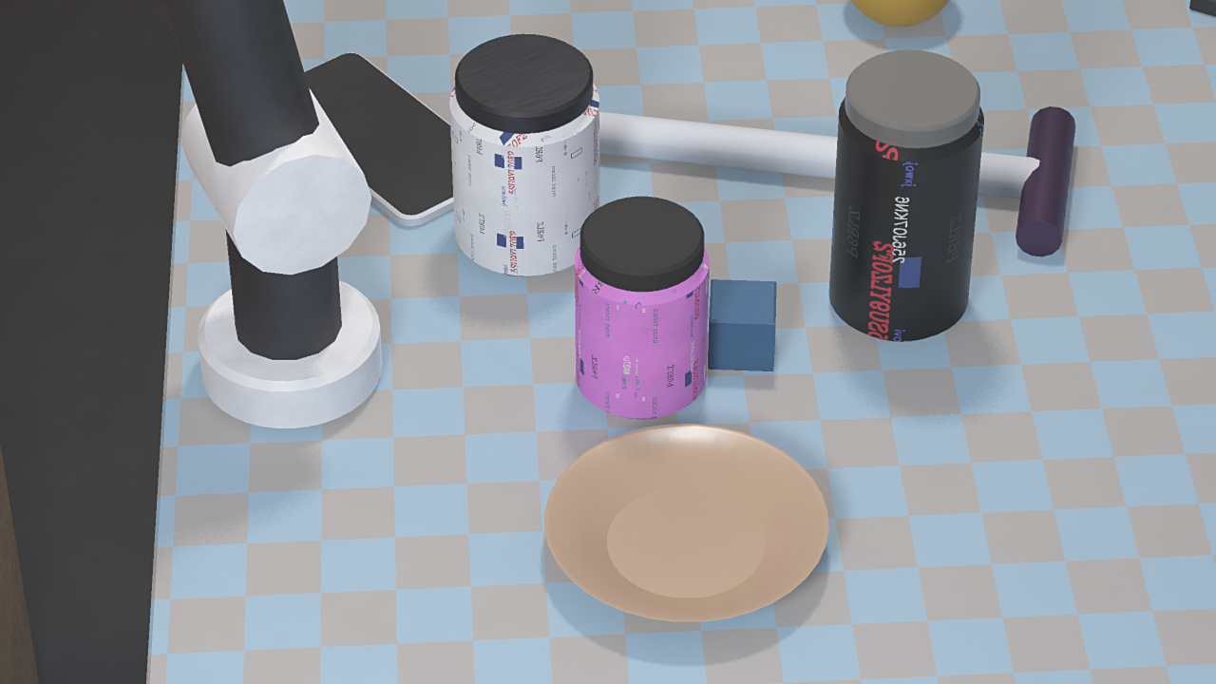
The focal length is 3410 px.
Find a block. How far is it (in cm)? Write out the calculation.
Position in the image: (742, 325)
Edge pixels: (740, 370), (743, 280)
Size in pixels = √((743 - 740)² + (370 - 280)²) = 90 px
Actual size ≈ 5.0 cm
Distance from the camera = focal length · actual size / size in pixels = 3410 · 5.0 / 90 = 189.4 cm
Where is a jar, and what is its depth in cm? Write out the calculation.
Position in the image: (641, 308)
Edge pixels: (642, 197), (642, 418)
Size in pixels = 418 - 197 = 221 px
Actual size ≈ 12.1 cm
Distance from the camera = focal length · actual size / size in pixels = 3410 · 12.1 / 221 = 186.7 cm
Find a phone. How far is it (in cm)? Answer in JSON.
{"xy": [388, 138], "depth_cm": 204.8}
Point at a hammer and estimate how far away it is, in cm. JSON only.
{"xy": [817, 159], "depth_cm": 201.4}
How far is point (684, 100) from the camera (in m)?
2.089
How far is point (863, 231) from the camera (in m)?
1.871
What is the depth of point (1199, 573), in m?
1.781
